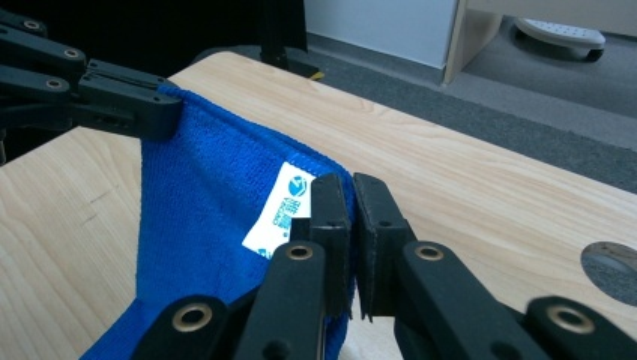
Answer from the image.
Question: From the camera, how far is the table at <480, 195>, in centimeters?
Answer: 28.4

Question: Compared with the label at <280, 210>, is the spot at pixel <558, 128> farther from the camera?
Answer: Yes

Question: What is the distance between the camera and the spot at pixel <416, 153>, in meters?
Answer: 0.327

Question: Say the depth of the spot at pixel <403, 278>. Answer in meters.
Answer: 0.066

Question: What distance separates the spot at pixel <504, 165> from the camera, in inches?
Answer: 12.0

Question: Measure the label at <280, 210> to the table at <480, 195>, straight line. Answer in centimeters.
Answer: 23.7

